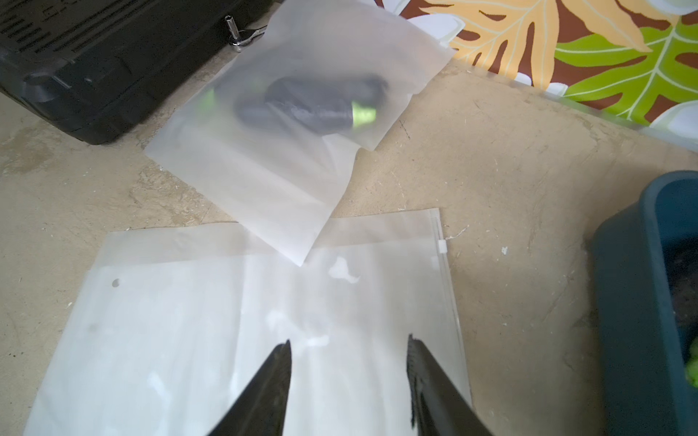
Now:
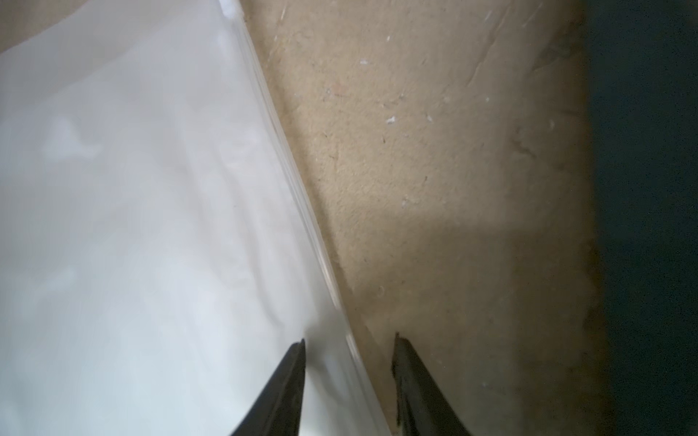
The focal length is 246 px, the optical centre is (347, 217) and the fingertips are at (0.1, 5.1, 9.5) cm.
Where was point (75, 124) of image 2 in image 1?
[348, 263]
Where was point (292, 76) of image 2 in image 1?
[460, 284]
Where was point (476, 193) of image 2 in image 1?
[544, 379]
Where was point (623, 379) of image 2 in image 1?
out of view
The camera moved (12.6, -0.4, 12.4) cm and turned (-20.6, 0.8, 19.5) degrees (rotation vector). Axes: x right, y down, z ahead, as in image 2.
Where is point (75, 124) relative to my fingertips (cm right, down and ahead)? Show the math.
In image 1: (348, 263)
Lens distortion: small
With the camera's turn undone = (348, 263) rotated by (20.6, -0.8, -19.5) degrees = (345, 173)
Shift in x = 345 − 75 = 270 px
Pixels from centre = 345 − 347 = -2 px
Depth = (focal length × move right − pixels from centre × move ahead) ÷ shift = (246 × 12.6 − (-2) × 12.4) ÷ 270 = (3099.6 − (-24.8)) ÷ 270 = 3124.4 ÷ 270 = 11.6 cm
Right of the camera ≈ -12.9 cm
Down from the camera ≈ -4.1 cm
From the fingertips = (right, down, depth) − fingertips = (-12.9, -4.1, 11.6) − (0.1, 5.1, 9.5) = (-13.0, -9.2, 2.1) cm
Between the fingers? no
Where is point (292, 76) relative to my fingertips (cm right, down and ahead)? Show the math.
In image 1: (460, 284)
Lens distortion: small
With the camera's turn undone = (460, 284) rotated by (20.6, -0.8, -19.5) degrees = (456, 155)
Shift in x = 456 − 292 = 164 px
Pixels from centre = 456 − 347 = 109 px
Depth = (focal length × move right − pixels from centre × move ahead) ÷ shift = (246 × 12.6 − 109 × 12.4) ÷ 164 = (3099.6 − 1351.6) ÷ 164 = 1748 ÷ 164 = 10.7 cm
Right of the camera ≈ -2.4 cm
Down from the camera ≈ -5.7 cm
From the fingertips = (right, down, depth) − fingertips = (-2.4, -5.7, 10.7) − (0.1, 5.1, 9.5) = (-2.5, -10.8, 1.2) cm
Between the fingers? no
